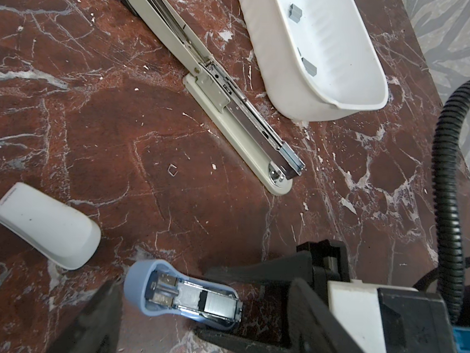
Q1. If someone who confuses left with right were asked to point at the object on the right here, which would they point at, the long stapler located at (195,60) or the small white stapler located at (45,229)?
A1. The small white stapler.

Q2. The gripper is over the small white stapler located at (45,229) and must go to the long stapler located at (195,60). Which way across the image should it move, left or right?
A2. Right.

